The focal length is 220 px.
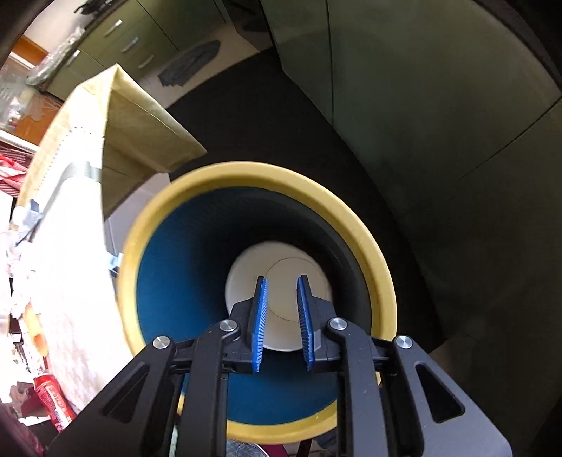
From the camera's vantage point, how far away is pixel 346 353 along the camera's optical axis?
6.0 centimetres

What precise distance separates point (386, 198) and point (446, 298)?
0.374m

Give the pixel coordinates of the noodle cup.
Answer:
(281,271)

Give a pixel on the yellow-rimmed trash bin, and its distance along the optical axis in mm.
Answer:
(369,246), 118 mm

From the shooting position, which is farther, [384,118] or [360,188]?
[360,188]

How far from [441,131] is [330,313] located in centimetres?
34.1

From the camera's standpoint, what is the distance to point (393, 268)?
0.649 metres

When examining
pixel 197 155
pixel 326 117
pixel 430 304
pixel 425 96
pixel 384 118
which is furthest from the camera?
pixel 326 117

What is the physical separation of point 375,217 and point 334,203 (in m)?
0.628

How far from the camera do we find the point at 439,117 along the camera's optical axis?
0.745 feet

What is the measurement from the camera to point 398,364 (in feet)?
0.179

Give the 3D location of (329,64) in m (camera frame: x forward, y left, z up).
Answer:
(0.433, -0.133, 0.438)

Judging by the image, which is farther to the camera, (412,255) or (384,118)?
(412,255)

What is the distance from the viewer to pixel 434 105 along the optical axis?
222mm

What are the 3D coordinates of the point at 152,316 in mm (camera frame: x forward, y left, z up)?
(172, 122, -81)

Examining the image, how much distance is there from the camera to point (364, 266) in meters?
0.122

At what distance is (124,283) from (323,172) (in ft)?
2.328

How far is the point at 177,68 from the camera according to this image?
1.113 meters

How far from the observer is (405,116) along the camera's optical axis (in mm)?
313
